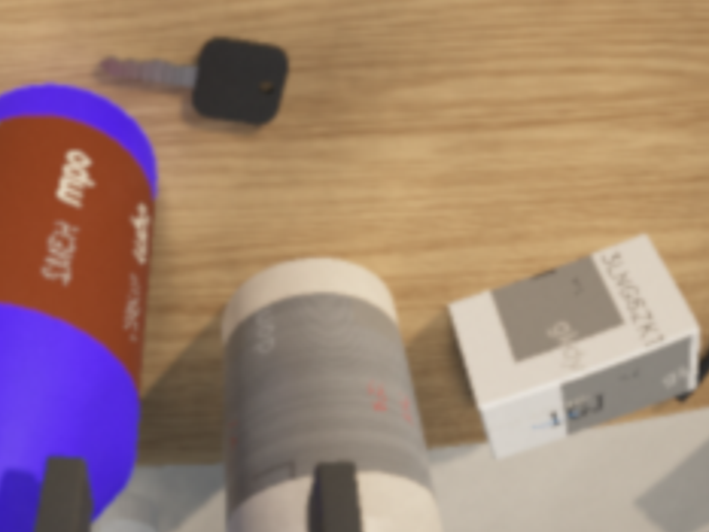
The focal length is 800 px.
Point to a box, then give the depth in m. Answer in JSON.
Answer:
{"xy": [576, 345], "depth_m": 0.244}

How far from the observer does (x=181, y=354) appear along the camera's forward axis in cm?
27.1

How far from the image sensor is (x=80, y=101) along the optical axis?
19.3 cm

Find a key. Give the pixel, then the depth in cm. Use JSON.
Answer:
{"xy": [220, 77], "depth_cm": 19.9}

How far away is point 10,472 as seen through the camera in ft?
0.41

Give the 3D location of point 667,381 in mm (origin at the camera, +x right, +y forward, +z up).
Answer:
(102, 248, -39)

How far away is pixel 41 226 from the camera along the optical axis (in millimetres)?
155

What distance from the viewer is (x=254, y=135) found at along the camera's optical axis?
0.22 meters

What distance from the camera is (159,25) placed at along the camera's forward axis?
18.9 cm

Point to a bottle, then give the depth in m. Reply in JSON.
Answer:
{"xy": [7, 360], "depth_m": 0.129}

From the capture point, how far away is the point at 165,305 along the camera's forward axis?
0.836ft

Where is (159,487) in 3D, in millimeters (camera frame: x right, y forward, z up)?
(-80, 329, -97)

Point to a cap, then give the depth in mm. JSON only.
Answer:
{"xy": [129, 521], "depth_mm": 321}

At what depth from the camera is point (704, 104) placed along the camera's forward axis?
23.3cm
